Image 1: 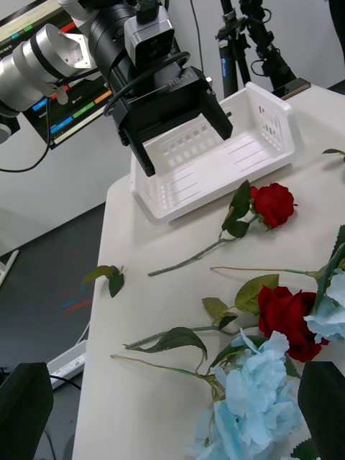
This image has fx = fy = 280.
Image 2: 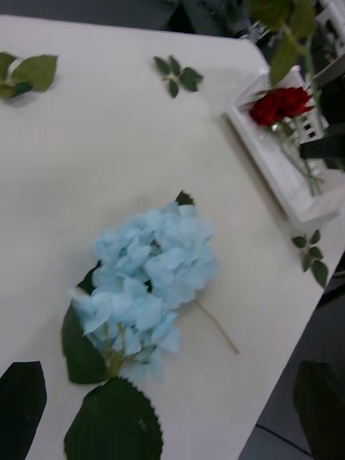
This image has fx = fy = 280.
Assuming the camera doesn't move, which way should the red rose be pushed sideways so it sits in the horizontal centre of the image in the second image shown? left
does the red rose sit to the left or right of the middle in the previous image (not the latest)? right
